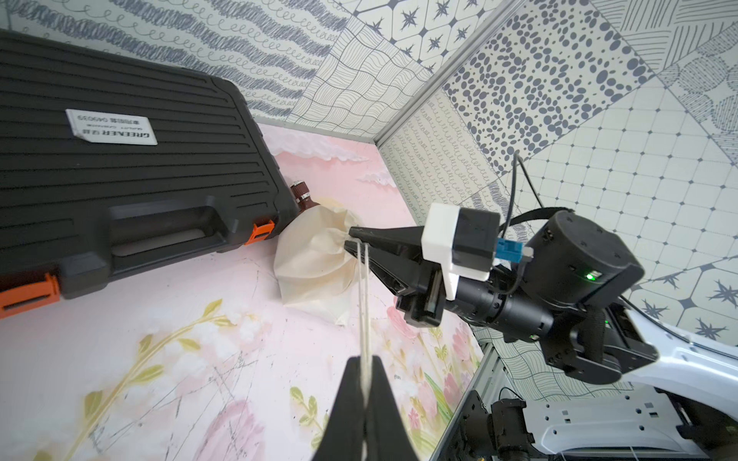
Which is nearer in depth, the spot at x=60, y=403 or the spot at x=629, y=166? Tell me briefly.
Should be the spot at x=60, y=403.
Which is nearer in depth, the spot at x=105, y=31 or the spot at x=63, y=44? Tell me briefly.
Should be the spot at x=63, y=44.
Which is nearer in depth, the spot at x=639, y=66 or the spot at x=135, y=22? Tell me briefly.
Should be the spot at x=135, y=22.
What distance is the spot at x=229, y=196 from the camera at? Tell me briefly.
The camera is 13.9 in from the spot at x=229, y=196.
